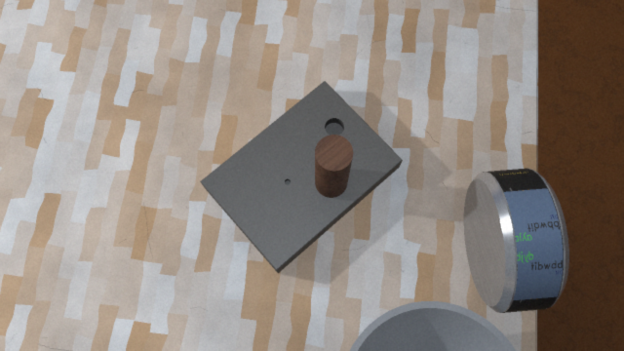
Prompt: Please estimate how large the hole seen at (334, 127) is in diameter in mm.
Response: 14 millimetres

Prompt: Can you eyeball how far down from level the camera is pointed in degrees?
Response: 73 degrees

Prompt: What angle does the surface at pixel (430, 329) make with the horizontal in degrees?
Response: 43 degrees

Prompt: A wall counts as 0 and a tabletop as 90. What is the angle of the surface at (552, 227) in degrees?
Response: 86 degrees

